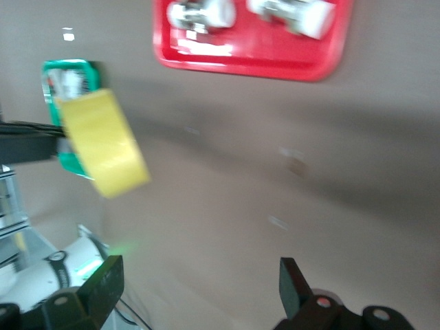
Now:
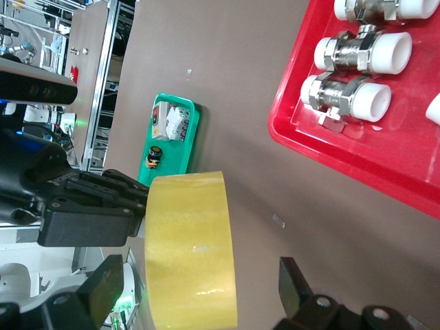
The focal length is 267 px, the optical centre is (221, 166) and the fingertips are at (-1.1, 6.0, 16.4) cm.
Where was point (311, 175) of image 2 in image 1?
[203, 84]
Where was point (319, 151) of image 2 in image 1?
[201, 62]
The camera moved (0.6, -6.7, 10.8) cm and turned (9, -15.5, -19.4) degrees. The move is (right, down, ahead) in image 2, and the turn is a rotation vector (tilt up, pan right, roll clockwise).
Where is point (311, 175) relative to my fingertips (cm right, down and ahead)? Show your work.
In image 1: (203, 84)
Lens distortion: small
Without the rotation = (203, 84) rotated by (-9, 15.5, 19.4) degrees = (296, 137)
Disparity in y = 137 − 175 = -38 px
Pixels from centre = 137 − 166 = -29 px
Depth = (focal length × move down − pixels from centre × move ahead) ÷ disparity = (267 × (-6.7) − (-29) × 10.8) ÷ (-38) = (-1788.9 − (-313.2)) ÷ (-38) = -1475.7 ÷ (-38) = 38.8 cm
Right of the camera = (x − centre x) × depth ÷ focal length = (311 − 221) × 38.8 ÷ 267 = 13.1 cm
Down from the camera = (y − centre y) × depth ÷ focal length = (175 − 166) × 38.8 ÷ 267 = 1.3 cm
Offset = (right, down, depth) − fingertips = (13.1, 1.3, 38.8) − (-1.1, 6.0, 16.4) = (14.2, -4.7, 22.4) cm
If I closed now, would that point be between the fingertips? no
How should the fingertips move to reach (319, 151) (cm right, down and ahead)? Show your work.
In image 1: (201, 62)
Lens distortion: small
Without the rotation = (201, 62) rotated by (-9, 15.5, 19.4) degrees = (301, 116)
Disparity in y = 116 − 151 = -35 px
Pixels from centre = 116 − 166 = -50 px
Depth = (focal length × move down − pixels from centre × move ahead) ÷ disparity = (267 × (-6.7) − (-50) × 10.8) ÷ (-35) = (-1788.9 − (-540)) ÷ (-35) = -1248.9 ÷ (-35) = 35.7 cm
Right of the camera = (x − centre x) × depth ÷ focal length = (319 − 221) × 35.7 ÷ 267 = 13.1 cm
Down from the camera = (y − centre y) × depth ÷ focal length = (151 − 166) × 35.7 ÷ 267 = -2.0 cm
Offset = (right, down, depth) − fingertips = (13.1, -2.0, 35.7) − (-1.1, 6.0, 16.4) = (14.2, -8.0, 19.3) cm
If I closed now, would that point be between the fingertips? no
